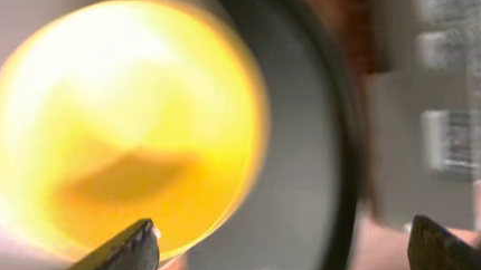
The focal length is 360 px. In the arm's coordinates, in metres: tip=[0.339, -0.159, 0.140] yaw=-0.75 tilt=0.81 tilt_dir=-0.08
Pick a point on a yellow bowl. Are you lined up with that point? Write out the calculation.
Yellow bowl: at (122, 136)
Going straight down, the gripper lands at: (126, 169)
Offset right in the image: about -0.002 m
Offset up in the image: about 0.018 m
Image right, in the arm's axes = (cos(yaw), sin(yaw)) = (cos(-0.75), sin(-0.75)) = (0.732, -0.682)
Image up, in the arm's axes = (-sin(yaw), cos(yaw)) = (0.682, 0.732)
Move = offset right * image right + offset up * image up = -0.002 * (0.732, -0.682) + 0.018 * (0.682, 0.732) = (0.011, 0.015) m
Goal = tip + move = (0.339, -0.159) + (0.011, 0.015) = (0.350, -0.144) m
Distance to move = sqrt(0.011^2 + 0.015^2) = 0.019 m
Lined up (within 0.02 m)? 0.019 < 0.02, so yes
